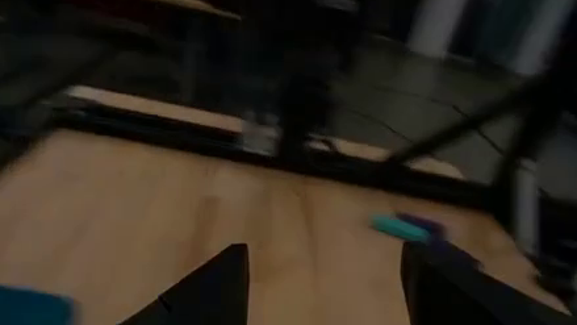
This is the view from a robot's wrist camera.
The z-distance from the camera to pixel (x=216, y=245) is 19 inches.
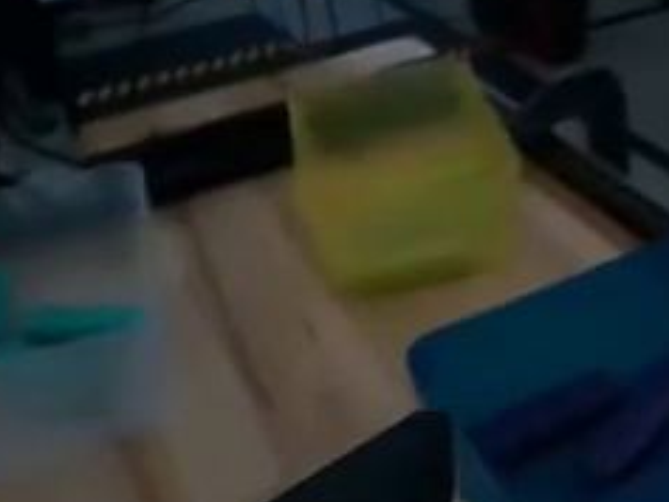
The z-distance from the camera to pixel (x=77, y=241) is 25 inches.
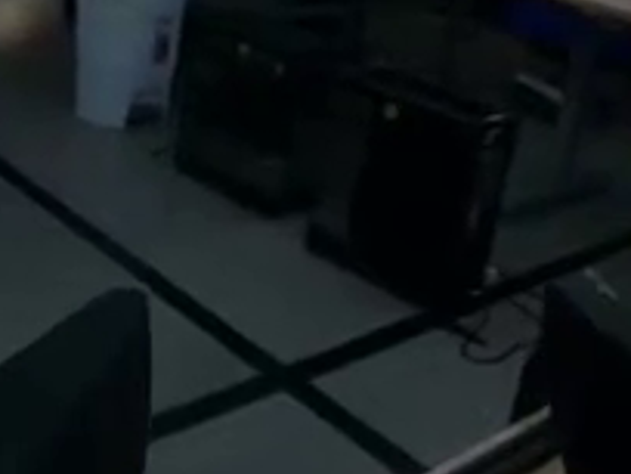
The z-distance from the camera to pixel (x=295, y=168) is 120 inches.
